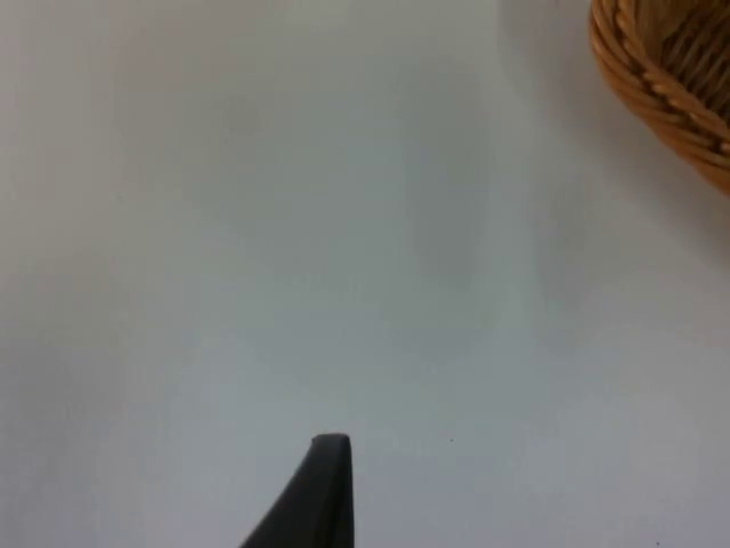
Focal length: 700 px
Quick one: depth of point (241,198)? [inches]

11.6

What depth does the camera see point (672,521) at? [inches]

11.5

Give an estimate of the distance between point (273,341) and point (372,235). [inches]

2.4

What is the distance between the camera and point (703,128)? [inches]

8.8

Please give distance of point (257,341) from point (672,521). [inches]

7.4

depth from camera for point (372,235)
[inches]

11.5

